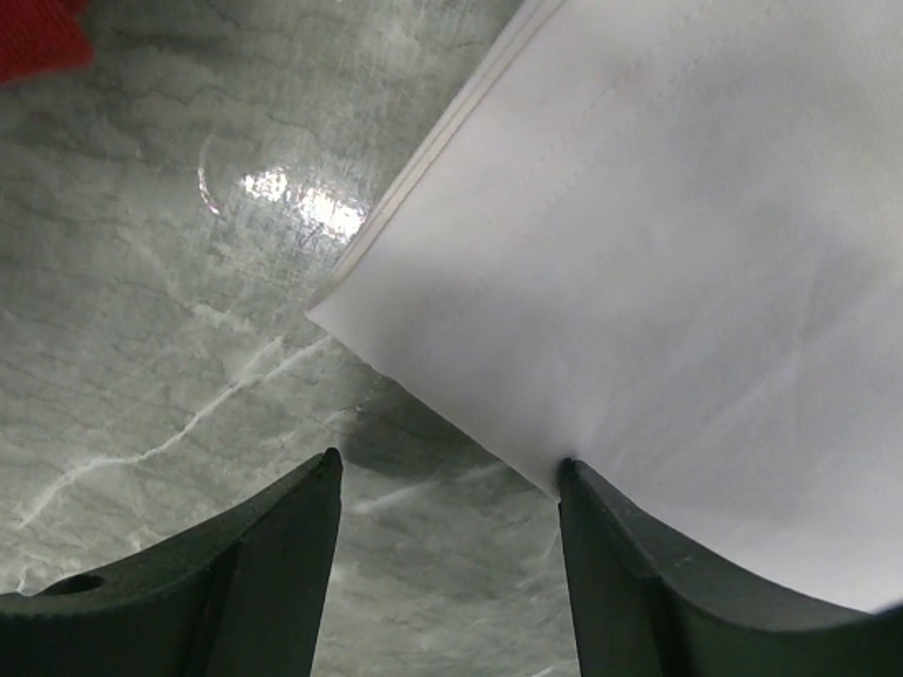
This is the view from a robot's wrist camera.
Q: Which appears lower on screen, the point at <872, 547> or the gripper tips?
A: In the picture, the point at <872, 547> appears lower than the gripper tips.
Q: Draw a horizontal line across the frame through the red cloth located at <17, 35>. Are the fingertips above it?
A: No.
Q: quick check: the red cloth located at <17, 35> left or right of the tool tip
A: Left, no doubt.
